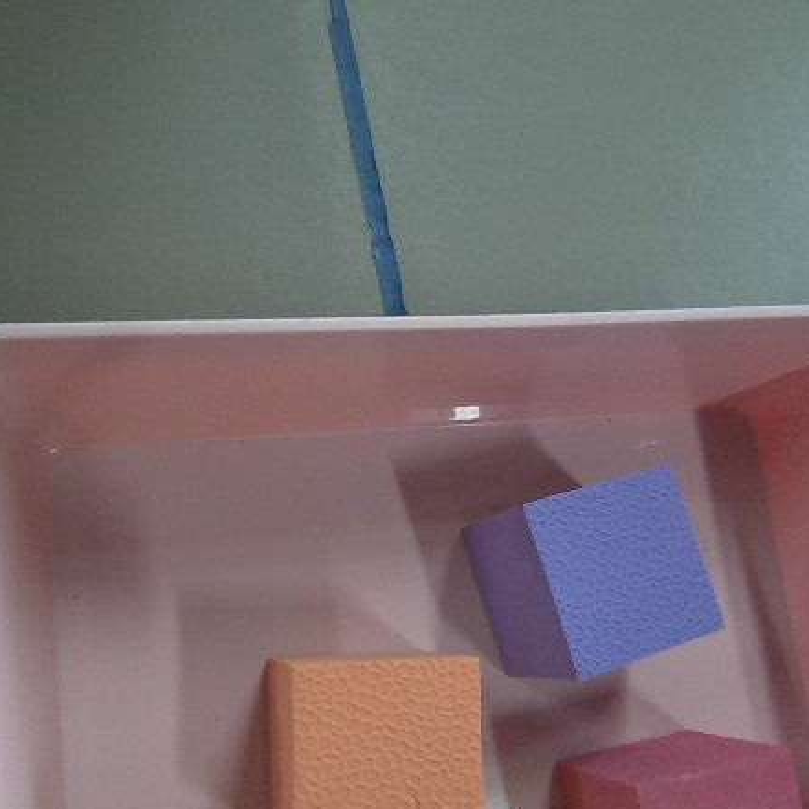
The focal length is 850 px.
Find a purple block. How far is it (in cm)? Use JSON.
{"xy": [597, 571], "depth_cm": 28.8}
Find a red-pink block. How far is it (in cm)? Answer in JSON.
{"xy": [688, 808], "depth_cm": 27.8}
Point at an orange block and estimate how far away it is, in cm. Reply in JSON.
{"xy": [376, 760], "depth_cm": 26.0}
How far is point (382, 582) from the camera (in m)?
0.332
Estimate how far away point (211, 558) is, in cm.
31.9
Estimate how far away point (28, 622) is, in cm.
26.0
